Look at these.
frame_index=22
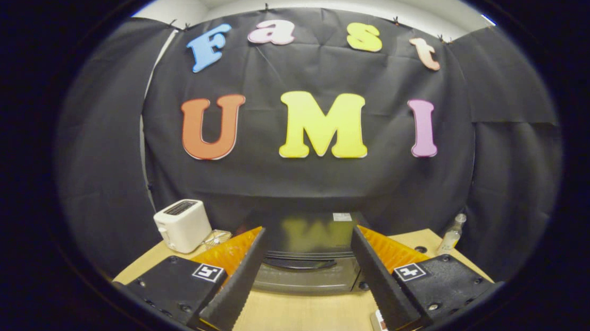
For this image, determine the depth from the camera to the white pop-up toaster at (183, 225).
43.2 cm

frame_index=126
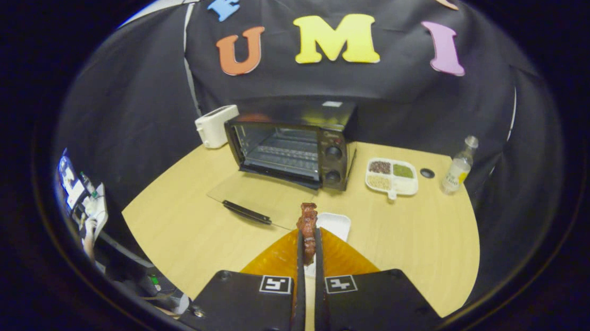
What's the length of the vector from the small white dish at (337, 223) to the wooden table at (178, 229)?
41.9 cm

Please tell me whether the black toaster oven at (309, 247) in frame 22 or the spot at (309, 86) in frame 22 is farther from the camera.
The spot at (309, 86) in frame 22

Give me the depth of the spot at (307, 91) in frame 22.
63.2 cm

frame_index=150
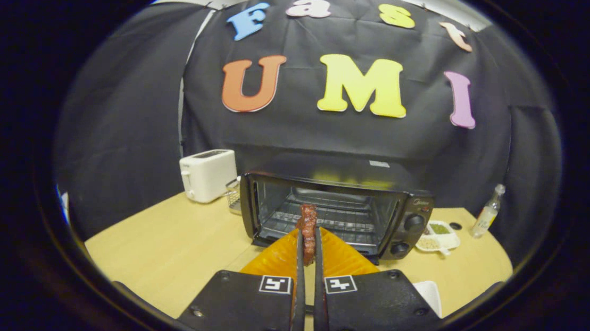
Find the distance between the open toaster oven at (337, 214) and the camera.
41.0 cm

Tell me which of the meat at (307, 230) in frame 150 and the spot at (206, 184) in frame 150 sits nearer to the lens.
The meat at (307, 230) in frame 150

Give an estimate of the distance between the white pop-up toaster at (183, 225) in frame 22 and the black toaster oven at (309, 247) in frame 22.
41.7 cm

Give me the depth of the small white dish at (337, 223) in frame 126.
32.7 cm

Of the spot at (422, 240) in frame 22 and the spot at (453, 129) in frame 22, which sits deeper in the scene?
The spot at (453, 129) in frame 22

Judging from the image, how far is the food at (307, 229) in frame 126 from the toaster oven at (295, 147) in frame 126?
46.3 cm

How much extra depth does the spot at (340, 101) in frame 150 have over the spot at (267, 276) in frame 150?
52.1 cm

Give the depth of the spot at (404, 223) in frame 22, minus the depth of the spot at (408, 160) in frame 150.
9.5 cm

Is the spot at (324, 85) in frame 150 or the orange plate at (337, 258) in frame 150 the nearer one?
The orange plate at (337, 258) in frame 150

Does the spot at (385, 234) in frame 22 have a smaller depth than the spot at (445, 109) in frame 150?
No

